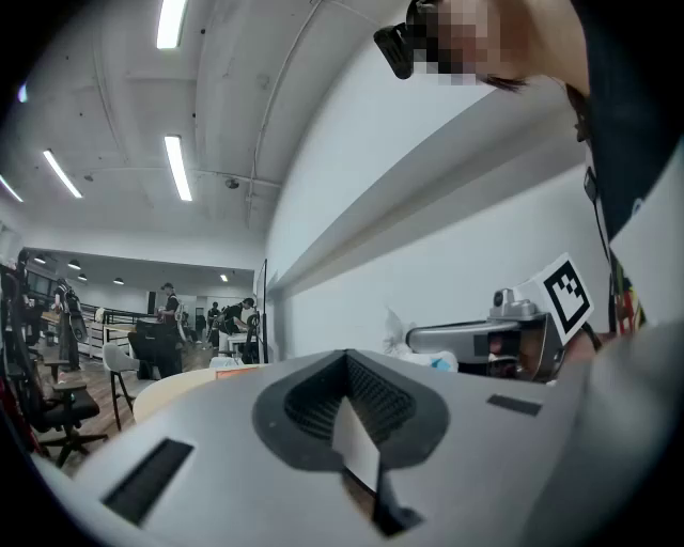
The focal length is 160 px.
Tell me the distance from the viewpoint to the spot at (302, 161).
1.33 m.
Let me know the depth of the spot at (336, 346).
0.87 m.
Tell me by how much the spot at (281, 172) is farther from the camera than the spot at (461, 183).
1.71 m.
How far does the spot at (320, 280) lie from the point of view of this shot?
1.13 m.
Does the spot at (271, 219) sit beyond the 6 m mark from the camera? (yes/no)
No.
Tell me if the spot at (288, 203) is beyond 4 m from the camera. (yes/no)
No.
